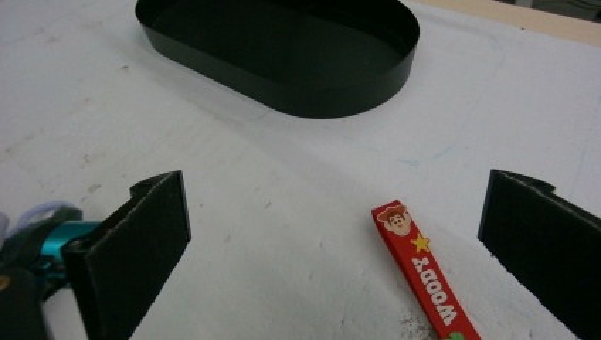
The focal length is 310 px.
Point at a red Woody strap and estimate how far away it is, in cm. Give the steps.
Position in the image: (406, 241)
Endpoints: (410, 283), (438, 267)
Span in the image = √((438 - 410)² + (283 - 267)²) = 32 px
Actual span ≈ 1.7 cm
Distance from the camera = focal length × actual span / span in the image = 310 × 1.7 / 32 = 16.5 cm
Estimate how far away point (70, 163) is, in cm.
23.1
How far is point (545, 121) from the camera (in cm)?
21.8
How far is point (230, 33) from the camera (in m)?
0.320
